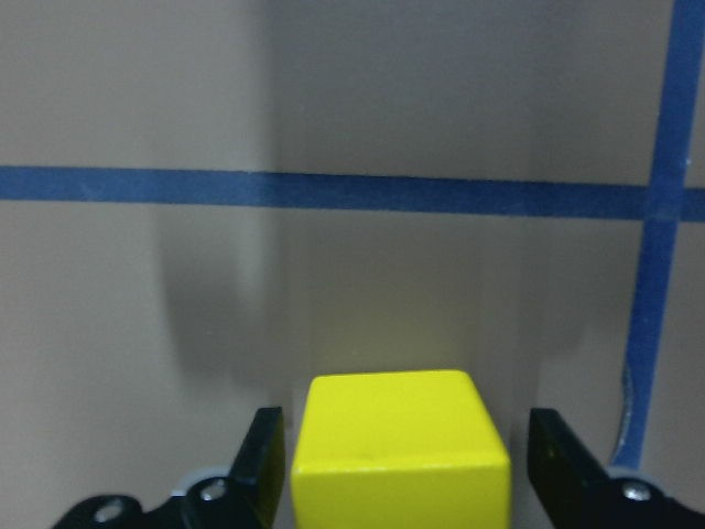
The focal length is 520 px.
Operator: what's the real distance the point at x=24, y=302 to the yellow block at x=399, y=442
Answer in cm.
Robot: about 12.6 cm
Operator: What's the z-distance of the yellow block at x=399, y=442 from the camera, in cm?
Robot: about 12.6 cm
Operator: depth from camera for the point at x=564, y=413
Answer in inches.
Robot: about 6.9 in
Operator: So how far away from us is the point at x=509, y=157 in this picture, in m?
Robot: about 0.153 m
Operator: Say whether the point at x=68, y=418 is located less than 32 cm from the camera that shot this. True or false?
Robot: true
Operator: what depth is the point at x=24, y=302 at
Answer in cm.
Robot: about 16.3 cm
